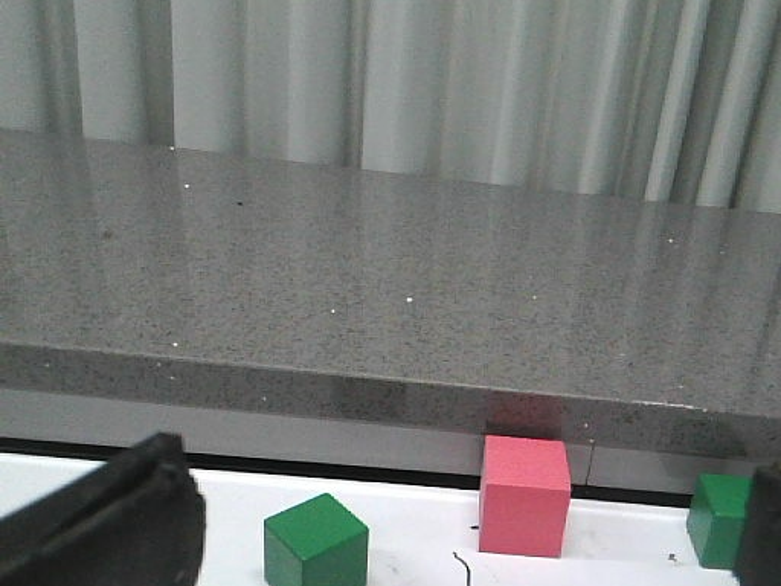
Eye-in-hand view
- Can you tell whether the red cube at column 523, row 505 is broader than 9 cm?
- No.
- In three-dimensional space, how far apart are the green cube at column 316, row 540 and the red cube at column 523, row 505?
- 14.1 cm.
